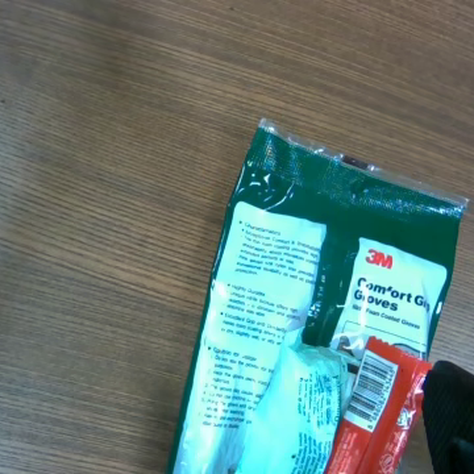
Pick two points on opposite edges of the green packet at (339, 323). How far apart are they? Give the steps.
True size: about 12.7 cm
Edges: (208, 293), (430, 345)
Size in pixels = sqrt((430 - 208)^2 + (345 - 293)^2) = 228 px
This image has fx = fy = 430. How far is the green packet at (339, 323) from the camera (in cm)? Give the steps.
Distance from the camera = focal length * true size / size in pixels = 430 * 12.7 / 228 = 24.0 cm
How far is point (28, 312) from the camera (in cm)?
21.7
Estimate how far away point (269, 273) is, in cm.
22.3
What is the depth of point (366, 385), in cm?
19.0
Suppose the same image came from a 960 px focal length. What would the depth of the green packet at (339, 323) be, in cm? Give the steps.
Distance from the camera = focal length * true size / size in pixels = 960 * 12.7 / 228 = 53.5 cm
